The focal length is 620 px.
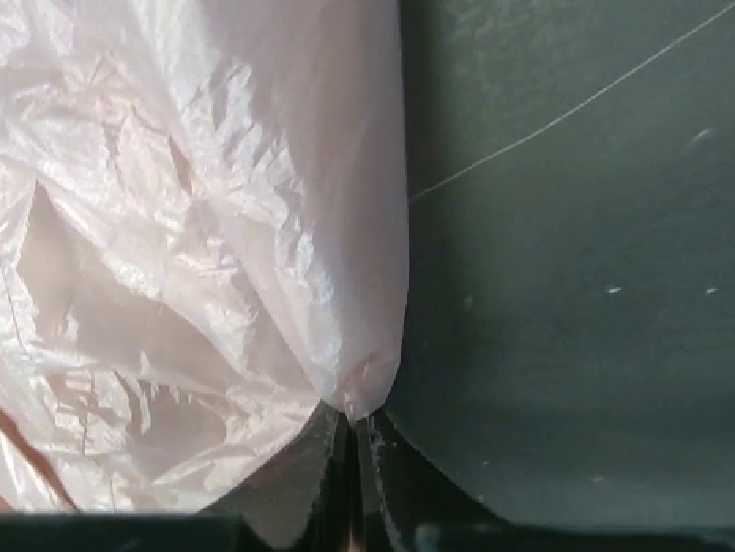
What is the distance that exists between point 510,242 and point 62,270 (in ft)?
0.401

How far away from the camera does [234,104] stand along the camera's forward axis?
111mm

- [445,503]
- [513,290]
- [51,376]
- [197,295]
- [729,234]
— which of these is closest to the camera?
[445,503]

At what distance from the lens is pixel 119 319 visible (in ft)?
0.559

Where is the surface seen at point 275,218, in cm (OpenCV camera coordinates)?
(-1.7, -1.1, 11.6)

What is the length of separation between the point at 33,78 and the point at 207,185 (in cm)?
6.5

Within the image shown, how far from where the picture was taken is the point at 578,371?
128mm

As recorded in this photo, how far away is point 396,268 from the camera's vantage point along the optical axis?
122 millimetres

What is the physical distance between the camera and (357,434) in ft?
0.366

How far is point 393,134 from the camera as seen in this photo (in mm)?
116

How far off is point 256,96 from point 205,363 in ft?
0.268

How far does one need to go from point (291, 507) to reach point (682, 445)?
0.290 feet

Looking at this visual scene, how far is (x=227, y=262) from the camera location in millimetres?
147

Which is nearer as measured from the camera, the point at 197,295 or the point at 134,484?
the point at 197,295

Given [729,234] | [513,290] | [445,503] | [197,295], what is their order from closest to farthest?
[445,503]
[729,234]
[513,290]
[197,295]

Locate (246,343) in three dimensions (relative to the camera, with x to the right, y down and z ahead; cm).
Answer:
(-3.0, 1.7, 15.2)

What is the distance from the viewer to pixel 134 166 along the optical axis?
149 millimetres

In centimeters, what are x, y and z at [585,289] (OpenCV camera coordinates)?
(4.3, 0.3, 12.0)

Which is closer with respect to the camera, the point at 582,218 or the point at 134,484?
the point at 582,218

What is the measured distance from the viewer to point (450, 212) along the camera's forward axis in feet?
0.413

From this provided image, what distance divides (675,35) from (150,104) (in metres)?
0.103

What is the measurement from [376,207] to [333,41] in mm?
29

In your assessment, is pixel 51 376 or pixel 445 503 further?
pixel 51 376
